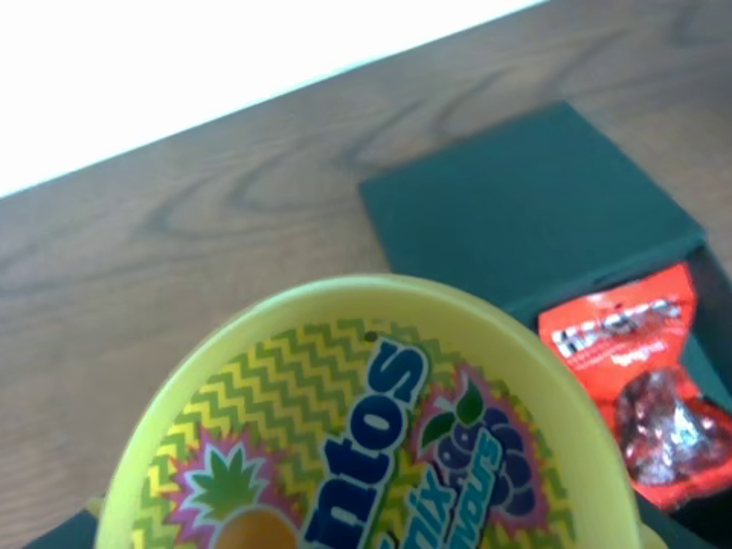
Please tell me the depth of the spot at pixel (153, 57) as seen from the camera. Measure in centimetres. approx. 45.6 centimetres
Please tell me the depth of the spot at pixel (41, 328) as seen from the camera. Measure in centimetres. approx. 46.8 centimetres
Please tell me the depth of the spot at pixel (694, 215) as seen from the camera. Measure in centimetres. approx. 40.4 centimetres
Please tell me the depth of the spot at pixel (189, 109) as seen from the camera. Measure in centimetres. approx. 51.1 centimetres
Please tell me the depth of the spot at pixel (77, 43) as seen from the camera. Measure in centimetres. approx. 42.7 centimetres
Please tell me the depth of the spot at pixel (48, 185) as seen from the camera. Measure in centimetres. approx. 52.2 centimetres
